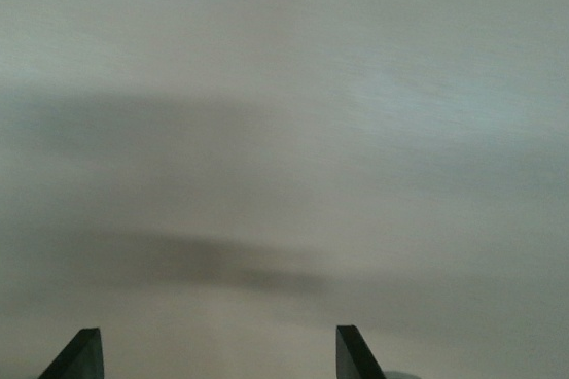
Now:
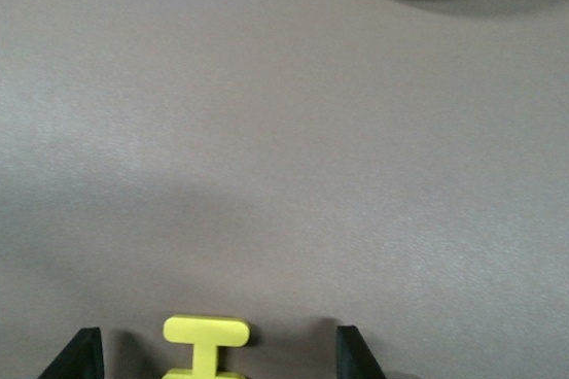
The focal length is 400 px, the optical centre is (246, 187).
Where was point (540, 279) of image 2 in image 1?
[13, 169]
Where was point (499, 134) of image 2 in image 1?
out of view
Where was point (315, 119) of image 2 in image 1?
out of view
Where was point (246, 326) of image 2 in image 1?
out of view
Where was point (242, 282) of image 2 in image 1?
out of view
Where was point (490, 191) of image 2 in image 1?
out of view
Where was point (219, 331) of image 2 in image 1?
out of view
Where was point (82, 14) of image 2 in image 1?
out of view
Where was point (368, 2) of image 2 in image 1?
out of view
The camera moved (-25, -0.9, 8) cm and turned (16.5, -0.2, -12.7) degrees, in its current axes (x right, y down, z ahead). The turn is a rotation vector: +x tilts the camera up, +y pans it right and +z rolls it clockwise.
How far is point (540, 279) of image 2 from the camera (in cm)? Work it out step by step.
In image 1: (13, 169)
Lens distortion: small
With the camera's turn undone = (13, 169) rotated by (-16.5, 0.2, 12.7) degrees = (9, 233)
Shift in x = 9 - 540 = -531 px
Pixels from centre = 9 - 246 = -237 px
Depth = (focal length · move right - pixels from centre · move ahead) / shift = (400 · (-25) - (-237) · 8) / (-531) = (-10000 - (-1896)) / (-531) = -8104 / (-531) = 15.3 cm
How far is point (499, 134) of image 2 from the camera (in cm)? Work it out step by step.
In image 1: out of view, so can't triangulate
Depth ≈ 15.7 cm
